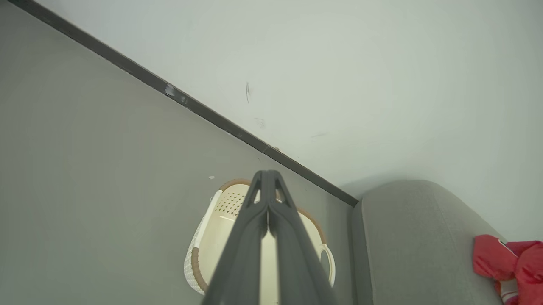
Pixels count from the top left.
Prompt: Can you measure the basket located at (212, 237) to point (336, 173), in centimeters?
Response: Looks like 48.8 centimetres.

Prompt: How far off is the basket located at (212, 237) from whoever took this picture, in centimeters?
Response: Looks like 46.4 centimetres.

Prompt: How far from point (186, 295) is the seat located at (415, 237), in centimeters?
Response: ~55.0 centimetres

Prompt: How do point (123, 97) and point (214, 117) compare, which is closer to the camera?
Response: The nearer one is point (123, 97).

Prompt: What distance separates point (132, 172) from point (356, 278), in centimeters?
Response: ~66.3 centimetres

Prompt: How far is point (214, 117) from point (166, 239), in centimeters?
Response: Around 36.7 centimetres, point to point.

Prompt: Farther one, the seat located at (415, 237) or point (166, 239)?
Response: the seat located at (415, 237)

